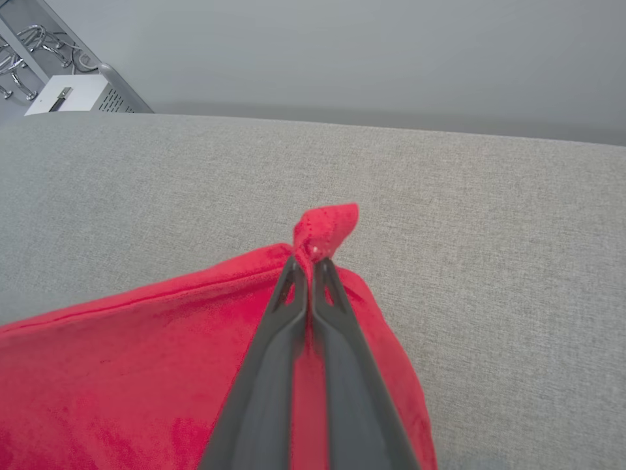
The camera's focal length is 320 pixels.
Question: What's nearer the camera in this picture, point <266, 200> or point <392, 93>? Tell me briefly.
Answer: Depth-wise, of point <266, 200> and point <392, 93>, the nearer is point <266, 200>.

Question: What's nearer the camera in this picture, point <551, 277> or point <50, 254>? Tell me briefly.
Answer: Depth-wise, of point <551, 277> and point <50, 254>, the nearer is point <551, 277>.

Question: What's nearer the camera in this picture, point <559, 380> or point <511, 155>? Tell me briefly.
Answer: Depth-wise, of point <559, 380> and point <511, 155>, the nearer is point <559, 380>.

